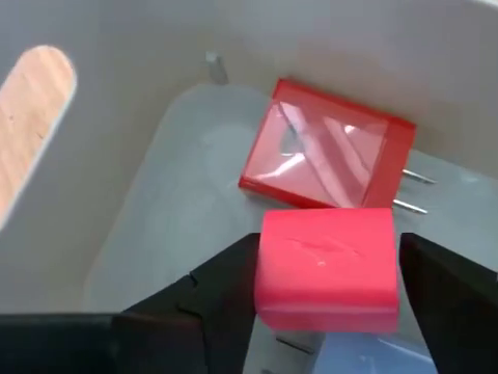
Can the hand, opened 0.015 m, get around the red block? No.
